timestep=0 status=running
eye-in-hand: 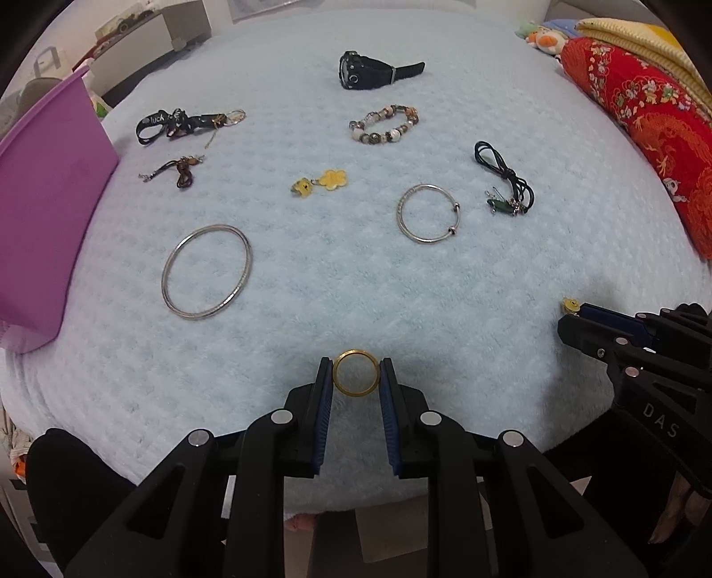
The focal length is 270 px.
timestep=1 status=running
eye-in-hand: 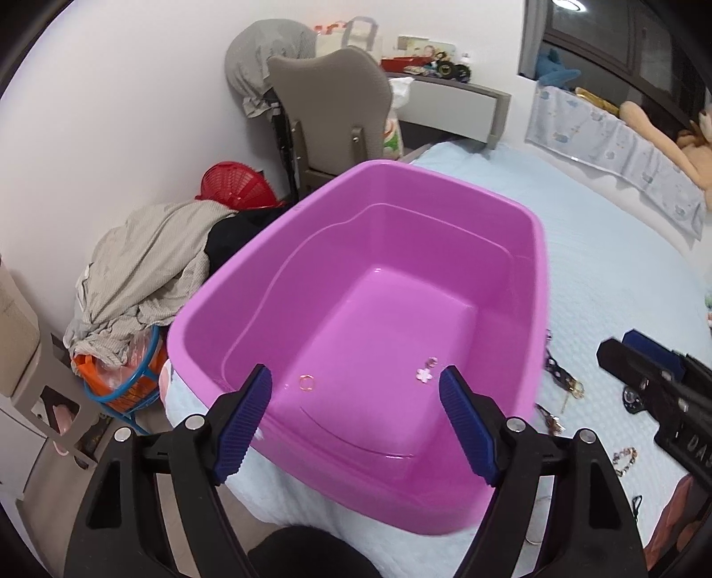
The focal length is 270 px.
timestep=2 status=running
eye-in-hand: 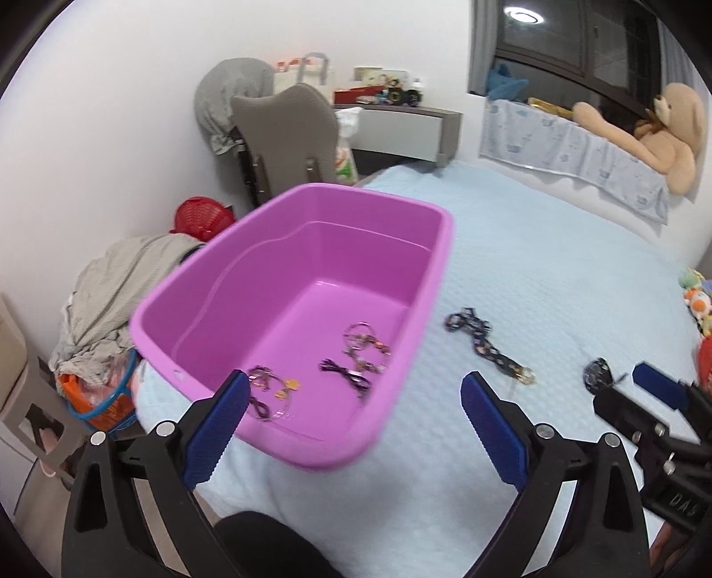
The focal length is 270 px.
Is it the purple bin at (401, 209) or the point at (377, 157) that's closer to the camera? The purple bin at (401, 209)
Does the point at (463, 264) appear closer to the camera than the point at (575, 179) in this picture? Yes
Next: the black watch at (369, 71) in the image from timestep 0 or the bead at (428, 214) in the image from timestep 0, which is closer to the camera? The bead
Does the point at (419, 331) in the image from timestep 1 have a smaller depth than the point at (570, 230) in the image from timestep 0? No
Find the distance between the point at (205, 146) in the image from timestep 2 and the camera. 1010 millimeters
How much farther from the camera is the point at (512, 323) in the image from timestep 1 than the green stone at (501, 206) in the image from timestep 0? 57 millimeters
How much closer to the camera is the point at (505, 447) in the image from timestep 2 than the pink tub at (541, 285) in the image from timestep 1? 133 millimeters
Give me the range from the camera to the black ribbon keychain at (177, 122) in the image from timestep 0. 246 millimeters
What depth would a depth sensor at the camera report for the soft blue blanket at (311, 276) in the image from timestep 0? 158 millimeters
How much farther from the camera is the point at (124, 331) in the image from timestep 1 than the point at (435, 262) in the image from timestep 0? 414 millimeters
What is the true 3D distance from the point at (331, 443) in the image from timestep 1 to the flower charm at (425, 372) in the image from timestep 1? 152 millimeters
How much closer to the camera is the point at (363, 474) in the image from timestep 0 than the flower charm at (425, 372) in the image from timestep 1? 224 millimeters
